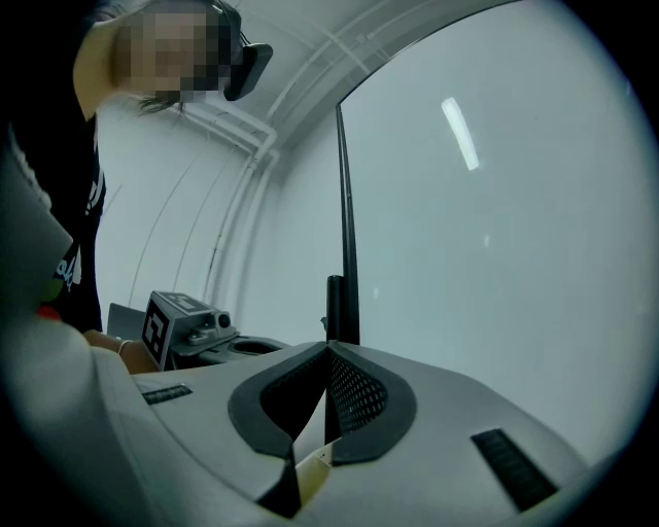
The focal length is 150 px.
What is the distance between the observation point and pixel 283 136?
4.982ft

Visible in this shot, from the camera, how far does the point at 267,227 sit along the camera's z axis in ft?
4.307

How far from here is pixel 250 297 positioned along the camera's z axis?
1.078m

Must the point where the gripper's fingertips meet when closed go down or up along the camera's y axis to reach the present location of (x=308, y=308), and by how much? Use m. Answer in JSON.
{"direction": "down", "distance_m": 0.181}

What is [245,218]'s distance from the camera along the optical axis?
47.39 inches

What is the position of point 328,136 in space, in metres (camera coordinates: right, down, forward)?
(-0.010, -1.065, 1.118)

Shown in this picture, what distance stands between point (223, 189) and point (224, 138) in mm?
617

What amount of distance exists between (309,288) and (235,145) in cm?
164.0

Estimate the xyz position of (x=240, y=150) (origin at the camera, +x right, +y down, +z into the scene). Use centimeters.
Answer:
(-91.0, -112.2, 125.4)

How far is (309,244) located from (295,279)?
222mm

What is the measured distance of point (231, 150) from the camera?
3.904 feet

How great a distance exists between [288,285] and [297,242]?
0.913 feet

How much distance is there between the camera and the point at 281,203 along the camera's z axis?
1377 mm

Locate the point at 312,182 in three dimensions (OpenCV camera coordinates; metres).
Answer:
(-0.129, -0.573, 1.059)

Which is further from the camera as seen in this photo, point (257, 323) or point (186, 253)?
point (257, 323)

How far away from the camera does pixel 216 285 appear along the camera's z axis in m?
0.947

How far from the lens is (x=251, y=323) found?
102.3 cm

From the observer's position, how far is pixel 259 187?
4.293 ft

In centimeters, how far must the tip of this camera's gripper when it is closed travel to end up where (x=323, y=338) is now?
59.8

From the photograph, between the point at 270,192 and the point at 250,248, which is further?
the point at 270,192

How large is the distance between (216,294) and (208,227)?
0.488m

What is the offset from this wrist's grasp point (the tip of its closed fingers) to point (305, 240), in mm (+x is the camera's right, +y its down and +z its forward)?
(-142, -178, 812)

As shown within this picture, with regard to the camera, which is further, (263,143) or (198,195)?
(263,143)

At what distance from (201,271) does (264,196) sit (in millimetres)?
888
